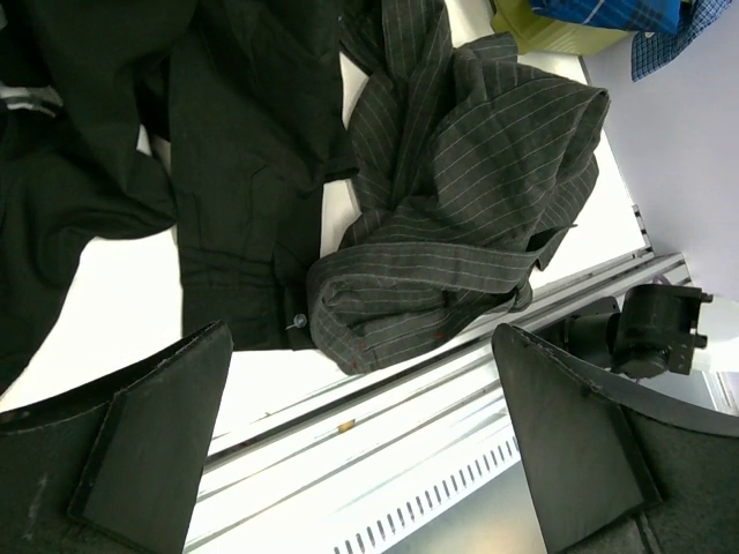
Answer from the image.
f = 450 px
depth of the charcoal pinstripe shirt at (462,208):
14 inches
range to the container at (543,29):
22 inches
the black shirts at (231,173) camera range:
14 inches
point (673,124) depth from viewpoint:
26 inches
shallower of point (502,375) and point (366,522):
point (502,375)
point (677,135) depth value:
26 inches
